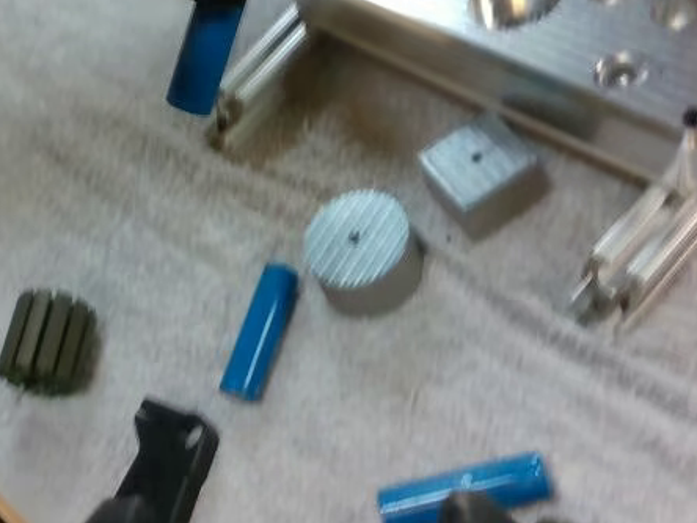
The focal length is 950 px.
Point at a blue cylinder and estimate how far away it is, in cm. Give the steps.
Position in the image: (515, 479)
Edges: (379, 513), (544, 473)
Size in pixels = √((544 − 379)² + (513 − 473)²) = 170 px
True size ≈ 6.4 cm
Distance = focal length × true size / size in pixels = 950 × 6.4 / 170 = 35.8 cm
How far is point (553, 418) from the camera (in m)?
0.384
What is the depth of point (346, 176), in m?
0.483
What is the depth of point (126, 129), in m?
0.559
